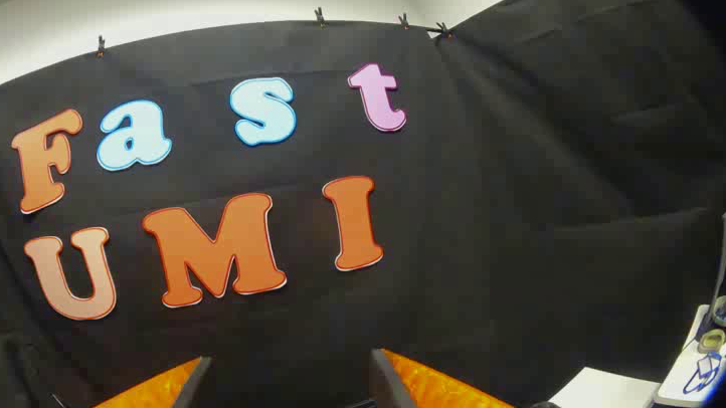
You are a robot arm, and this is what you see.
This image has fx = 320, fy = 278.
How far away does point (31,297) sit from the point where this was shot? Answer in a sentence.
I'd estimate 21.6in.
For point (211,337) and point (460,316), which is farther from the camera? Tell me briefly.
point (460,316)
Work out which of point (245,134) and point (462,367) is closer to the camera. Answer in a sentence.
It looks like point (245,134) is nearer.
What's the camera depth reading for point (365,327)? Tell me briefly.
About 41.7in from the camera.
